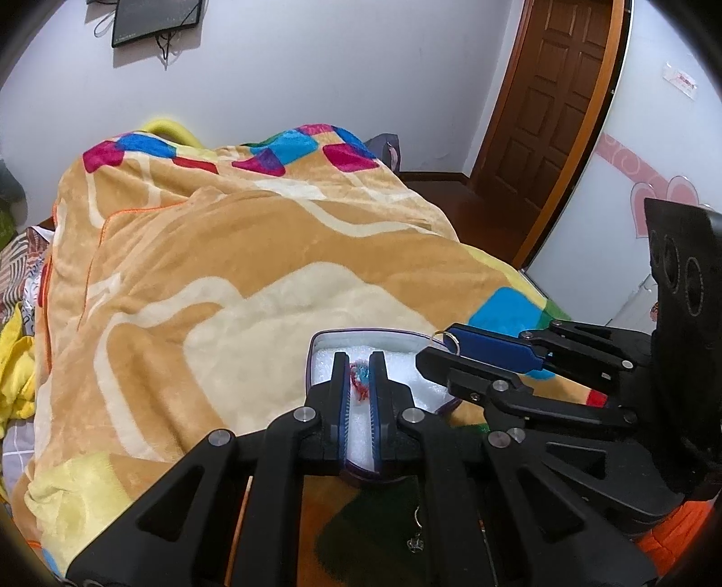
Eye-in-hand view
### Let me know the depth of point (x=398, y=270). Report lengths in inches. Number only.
10.4

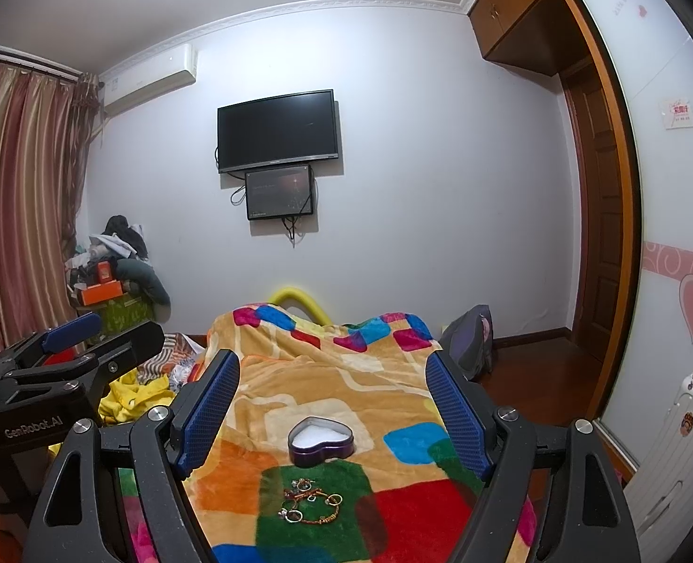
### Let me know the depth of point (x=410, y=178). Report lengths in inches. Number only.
62.8

